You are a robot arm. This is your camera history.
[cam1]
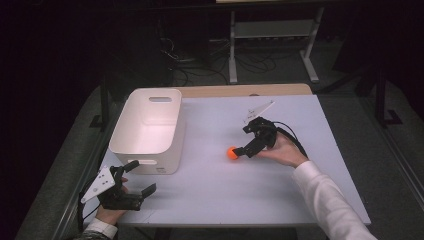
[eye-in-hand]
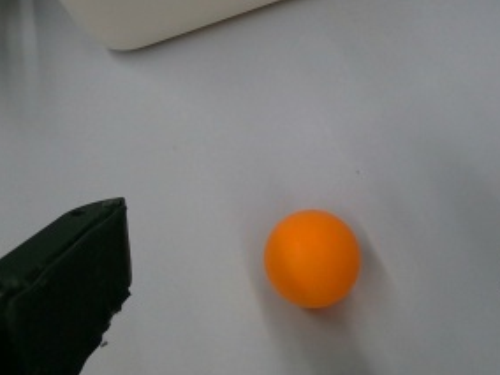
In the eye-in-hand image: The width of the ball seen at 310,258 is 0.039 meters.
